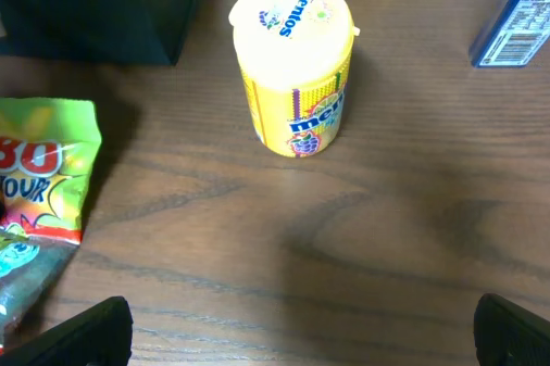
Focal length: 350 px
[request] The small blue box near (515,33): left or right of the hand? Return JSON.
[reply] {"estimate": "right"}
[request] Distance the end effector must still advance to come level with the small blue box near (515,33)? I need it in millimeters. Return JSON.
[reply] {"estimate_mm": 175}
